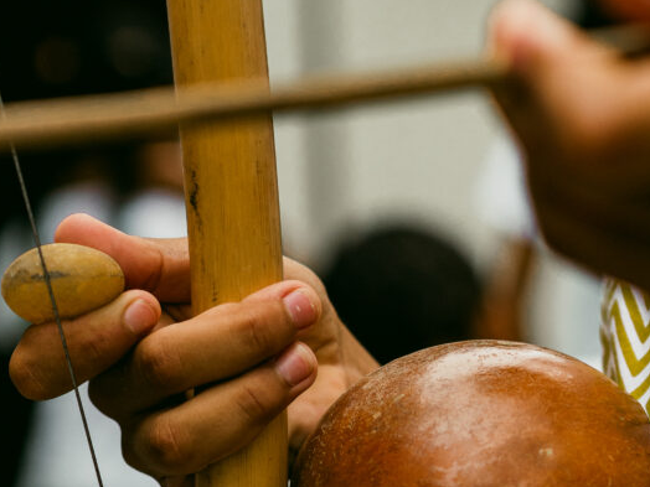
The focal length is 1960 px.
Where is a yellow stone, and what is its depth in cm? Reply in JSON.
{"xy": [66, 280], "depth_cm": 50.5}
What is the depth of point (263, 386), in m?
0.507
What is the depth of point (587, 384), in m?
0.499
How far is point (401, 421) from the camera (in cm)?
49.8
